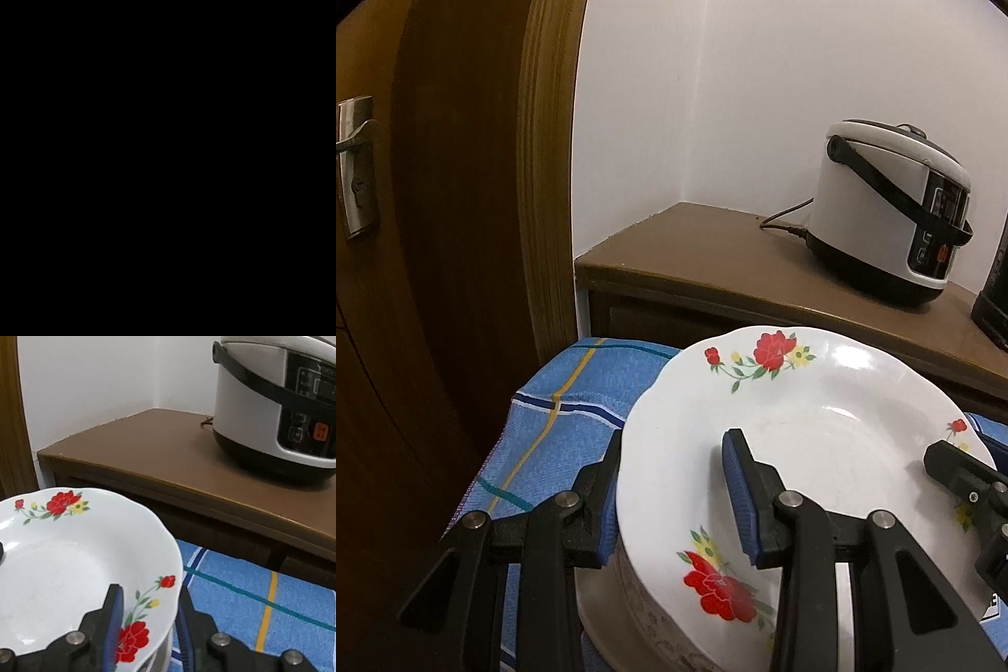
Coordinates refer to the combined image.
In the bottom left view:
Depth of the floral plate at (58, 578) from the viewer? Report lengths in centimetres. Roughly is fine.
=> 14cm
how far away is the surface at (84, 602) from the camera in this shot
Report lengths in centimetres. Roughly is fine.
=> 13cm
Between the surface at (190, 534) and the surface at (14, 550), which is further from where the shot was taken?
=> The surface at (190, 534)
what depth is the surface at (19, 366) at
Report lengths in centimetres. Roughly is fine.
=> 26cm
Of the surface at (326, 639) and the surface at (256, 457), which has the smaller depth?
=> The surface at (326, 639)
